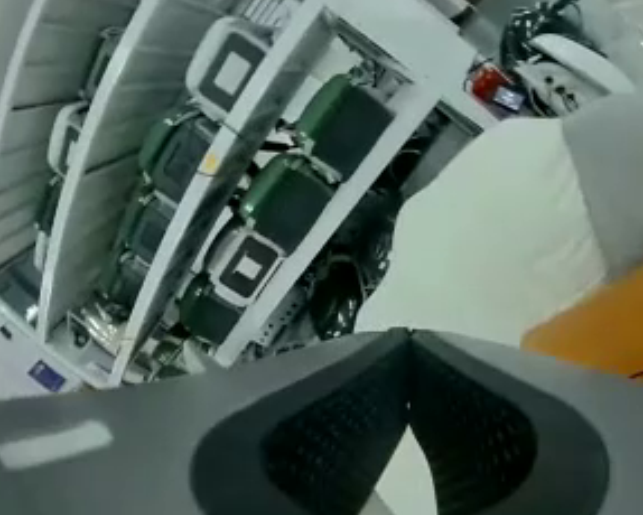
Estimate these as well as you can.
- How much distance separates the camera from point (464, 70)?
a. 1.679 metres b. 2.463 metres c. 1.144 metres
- c
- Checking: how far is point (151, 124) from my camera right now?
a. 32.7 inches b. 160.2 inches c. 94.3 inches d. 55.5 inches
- d
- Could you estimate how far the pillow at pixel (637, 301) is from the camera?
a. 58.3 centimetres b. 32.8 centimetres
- b
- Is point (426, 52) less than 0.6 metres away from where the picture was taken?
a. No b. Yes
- a
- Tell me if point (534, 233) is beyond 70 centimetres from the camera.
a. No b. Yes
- a
